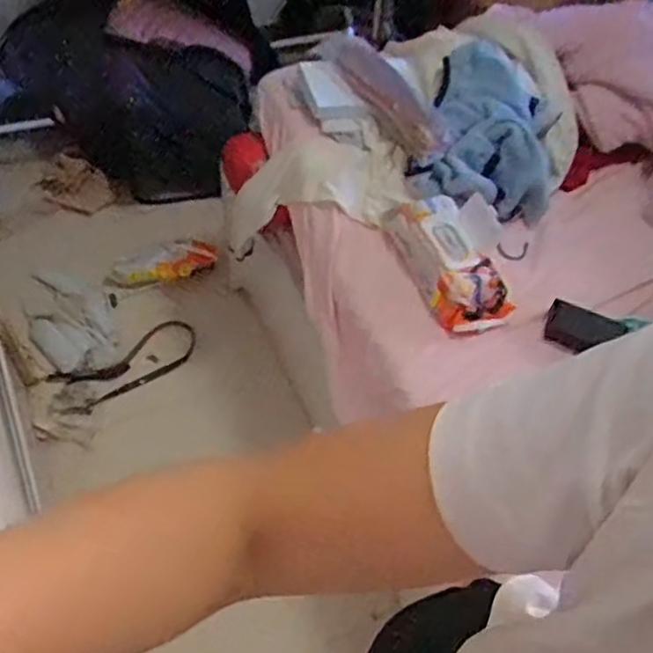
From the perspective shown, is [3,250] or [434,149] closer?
[434,149]

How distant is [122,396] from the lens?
1.607m

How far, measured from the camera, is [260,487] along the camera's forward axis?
0.980 feet

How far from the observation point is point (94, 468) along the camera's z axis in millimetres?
1501

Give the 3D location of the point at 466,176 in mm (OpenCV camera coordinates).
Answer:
(247, -265, 1211)

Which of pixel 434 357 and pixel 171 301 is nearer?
pixel 434 357

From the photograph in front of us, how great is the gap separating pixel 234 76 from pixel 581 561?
1709mm

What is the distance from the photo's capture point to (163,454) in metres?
1.617

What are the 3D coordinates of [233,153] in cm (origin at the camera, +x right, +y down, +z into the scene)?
(-19.0, -35.5, 140.9)

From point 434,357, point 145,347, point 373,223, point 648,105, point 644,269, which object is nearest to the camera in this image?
point 434,357

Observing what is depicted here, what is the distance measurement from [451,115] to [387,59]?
18.9 centimetres

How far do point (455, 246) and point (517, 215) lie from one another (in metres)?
0.261

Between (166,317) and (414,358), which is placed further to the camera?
(166,317)

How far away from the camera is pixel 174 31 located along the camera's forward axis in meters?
1.959

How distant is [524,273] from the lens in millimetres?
1239

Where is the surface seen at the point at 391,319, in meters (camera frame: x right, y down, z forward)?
(0.101, -0.012, 1.075)

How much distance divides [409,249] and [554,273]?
1.080 feet

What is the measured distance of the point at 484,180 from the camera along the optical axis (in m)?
1.213

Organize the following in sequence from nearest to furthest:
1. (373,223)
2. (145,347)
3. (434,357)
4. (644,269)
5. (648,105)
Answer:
1. (434,357)
2. (373,223)
3. (644,269)
4. (648,105)
5. (145,347)

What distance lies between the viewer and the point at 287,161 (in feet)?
3.978

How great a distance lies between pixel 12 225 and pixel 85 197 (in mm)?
245

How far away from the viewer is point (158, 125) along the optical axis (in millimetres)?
1914

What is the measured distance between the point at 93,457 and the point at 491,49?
1190mm
